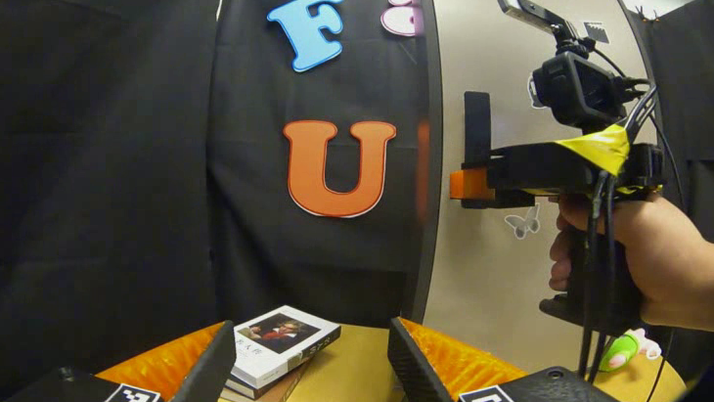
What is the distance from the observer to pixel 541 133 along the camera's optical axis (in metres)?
0.334

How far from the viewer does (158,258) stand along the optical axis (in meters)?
0.736

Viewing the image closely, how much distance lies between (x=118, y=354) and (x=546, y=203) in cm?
110.6

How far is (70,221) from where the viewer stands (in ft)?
1.730

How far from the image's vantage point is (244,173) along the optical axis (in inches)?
34.10

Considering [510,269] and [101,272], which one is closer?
[510,269]

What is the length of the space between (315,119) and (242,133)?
22.5 cm

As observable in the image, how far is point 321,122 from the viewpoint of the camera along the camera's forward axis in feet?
2.770

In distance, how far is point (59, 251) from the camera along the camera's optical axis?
501 millimetres

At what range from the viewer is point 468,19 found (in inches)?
13.10

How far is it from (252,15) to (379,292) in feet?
3.558

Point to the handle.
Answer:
(594, 284)

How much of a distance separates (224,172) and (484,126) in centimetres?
75.9

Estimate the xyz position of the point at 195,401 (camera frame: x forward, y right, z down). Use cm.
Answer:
(7.7, -5.3, 8.1)

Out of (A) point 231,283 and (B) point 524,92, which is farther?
(A) point 231,283

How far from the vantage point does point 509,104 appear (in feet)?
1.107

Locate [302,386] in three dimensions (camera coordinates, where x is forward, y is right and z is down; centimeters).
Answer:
(52.5, -9.7, 43.0)
